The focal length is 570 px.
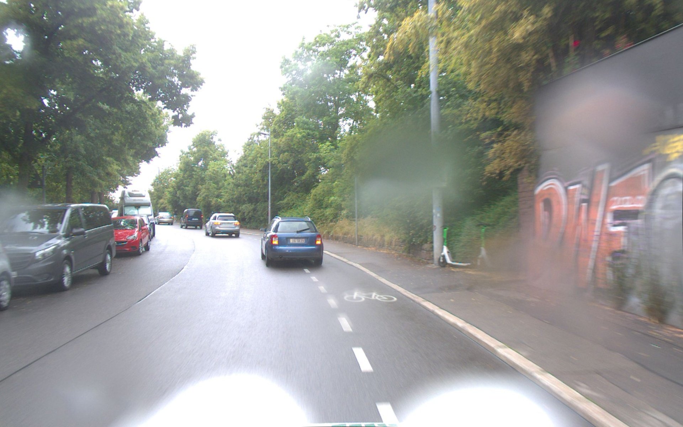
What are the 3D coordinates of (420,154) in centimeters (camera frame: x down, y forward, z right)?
(-162, 1767, 226)

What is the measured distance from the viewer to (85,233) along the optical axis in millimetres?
13474

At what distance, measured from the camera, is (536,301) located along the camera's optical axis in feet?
29.8

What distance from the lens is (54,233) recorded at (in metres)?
12.5

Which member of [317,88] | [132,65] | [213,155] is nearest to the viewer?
[132,65]

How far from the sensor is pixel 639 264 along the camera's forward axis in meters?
7.82

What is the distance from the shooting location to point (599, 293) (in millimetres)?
8682

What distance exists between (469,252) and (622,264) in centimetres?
727

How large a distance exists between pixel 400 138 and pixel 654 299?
10876mm

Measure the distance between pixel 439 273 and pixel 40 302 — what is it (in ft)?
29.0

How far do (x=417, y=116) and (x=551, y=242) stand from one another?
8.05 meters

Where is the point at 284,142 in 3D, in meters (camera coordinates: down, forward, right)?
(-4.91, 44.03, -4.81)

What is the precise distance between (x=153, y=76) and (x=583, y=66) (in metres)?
12.6

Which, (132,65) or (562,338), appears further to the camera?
(132,65)

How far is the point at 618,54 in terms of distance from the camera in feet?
28.2

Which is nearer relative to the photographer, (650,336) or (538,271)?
(650,336)

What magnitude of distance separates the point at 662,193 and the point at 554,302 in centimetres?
230

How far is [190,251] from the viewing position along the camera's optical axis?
78.3 feet

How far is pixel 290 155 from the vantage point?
148 ft

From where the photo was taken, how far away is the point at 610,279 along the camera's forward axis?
27.6 feet

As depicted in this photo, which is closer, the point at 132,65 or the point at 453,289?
the point at 453,289

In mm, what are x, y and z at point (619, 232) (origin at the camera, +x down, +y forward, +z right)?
(311, 8423, 4000)

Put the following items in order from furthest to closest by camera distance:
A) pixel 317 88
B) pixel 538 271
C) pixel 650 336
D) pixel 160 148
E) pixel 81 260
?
pixel 317 88
pixel 160 148
pixel 81 260
pixel 538 271
pixel 650 336
